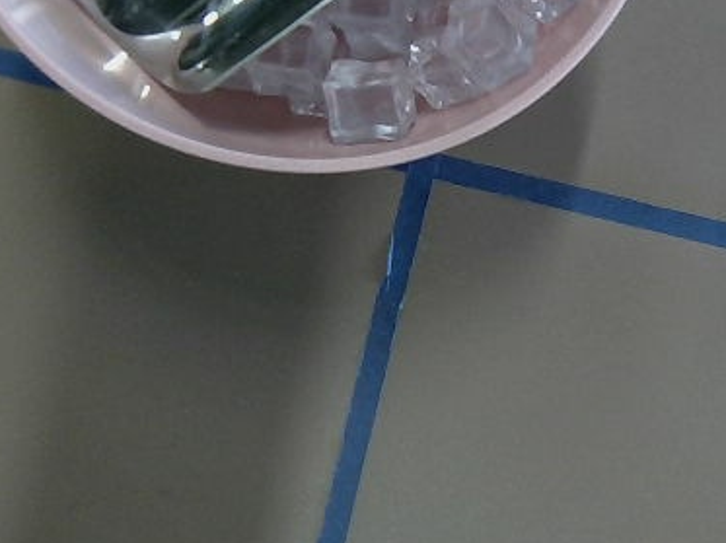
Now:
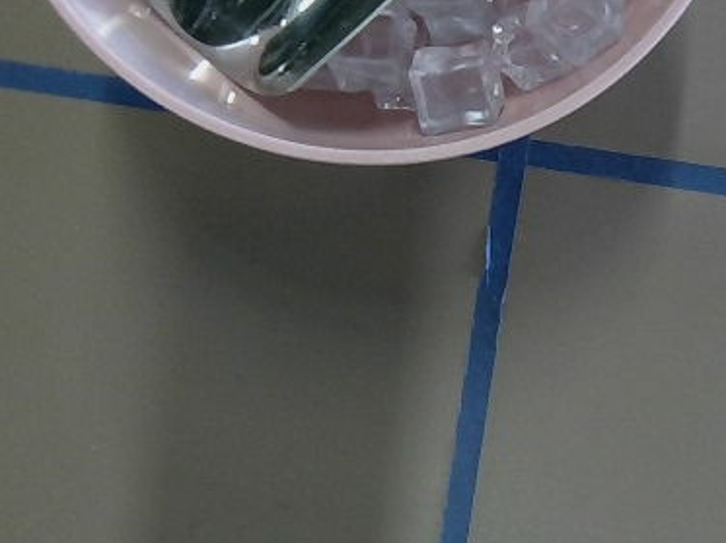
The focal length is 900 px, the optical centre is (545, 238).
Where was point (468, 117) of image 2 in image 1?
[378, 131]
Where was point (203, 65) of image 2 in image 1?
[120, 56]
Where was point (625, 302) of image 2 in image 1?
[519, 317]
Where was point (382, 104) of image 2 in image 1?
[296, 108]
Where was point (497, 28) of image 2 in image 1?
[414, 47]
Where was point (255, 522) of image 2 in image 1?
[136, 508]
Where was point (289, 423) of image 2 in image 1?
[178, 412]
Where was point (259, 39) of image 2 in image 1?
[181, 35]
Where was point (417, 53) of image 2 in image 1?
[334, 64]
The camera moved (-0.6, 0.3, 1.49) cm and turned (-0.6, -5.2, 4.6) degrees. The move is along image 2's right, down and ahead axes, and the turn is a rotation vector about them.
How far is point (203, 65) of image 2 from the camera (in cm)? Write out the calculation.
In image 1: (120, 56)
Lens distortion: small
Without the rotation = (120, 56) rotated by (0.6, 5.2, -4.6) degrees = (202, 84)
Shift in y = 84 − 65 = 19 px
Pixels from centre = 84 − 238 = -154 px
Depth = (focal length × move down − pixels from centre × move ahead) ÷ shift = (900 × 0.3 − (-154) × 1.49) ÷ 19 = (270 − (-229.46)) ÷ 19 = 499.46 ÷ 19 = 26.3 cm
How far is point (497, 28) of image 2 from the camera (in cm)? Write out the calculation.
In image 1: (414, 47)
Lens distortion: small
Without the rotation = (414, 47) rotated by (0.6, 5.2, -4.6) degrees = (481, 47)
Shift in y = 47 − 28 = 19 px
Pixels from centre = 47 − 238 = -191 px
Depth = (focal length × move down − pixels from centre × move ahead) ÷ shift = (900 × 0.3 − (-191) × 1.49) ÷ 19 = (270 − (-284.59)) ÷ 19 = 554.59 ÷ 19 = 29.2 cm
